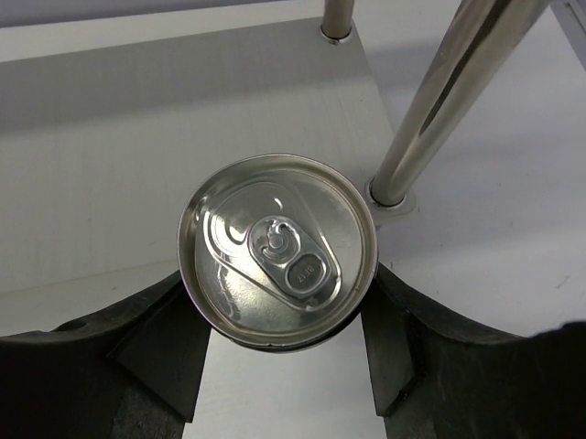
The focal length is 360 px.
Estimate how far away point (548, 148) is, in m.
0.360
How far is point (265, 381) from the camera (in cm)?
27.9
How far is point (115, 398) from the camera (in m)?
0.068
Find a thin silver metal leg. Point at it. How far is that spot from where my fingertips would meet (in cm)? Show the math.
Where the fingertips would meet: at (287, 262), depth ~ 14.9 cm
Thin silver metal leg: at (336, 25), depth ~ 30.2 cm
Ahead = object depth - fingertip depth = 30.2 - 14.9 = 15.3 cm
Right of the fingertips ~ 3.6 cm
Down from the fingertips ~ -18.2 cm
Straight-line distance = sqrt(ahead**2 + right**2 + down**2) = sqrt(15.3**2 + 3.6**2 + (-18.2)**2) = 24.0 cm
